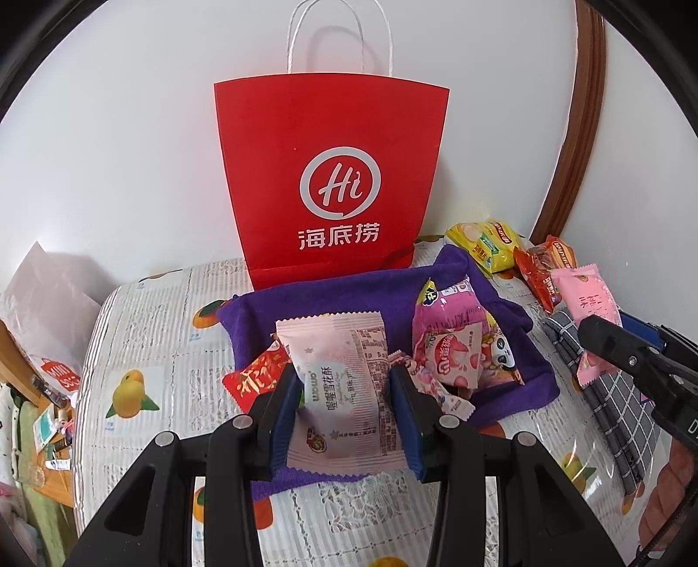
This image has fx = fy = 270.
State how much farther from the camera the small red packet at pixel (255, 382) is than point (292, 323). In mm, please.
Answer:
81 mm
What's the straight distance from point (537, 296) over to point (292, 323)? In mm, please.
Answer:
424 mm
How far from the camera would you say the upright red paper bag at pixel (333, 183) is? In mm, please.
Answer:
249 mm
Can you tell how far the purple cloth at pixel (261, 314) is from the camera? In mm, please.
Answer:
302 mm
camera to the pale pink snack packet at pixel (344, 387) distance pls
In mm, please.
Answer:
102 mm
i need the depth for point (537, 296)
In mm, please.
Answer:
367 mm
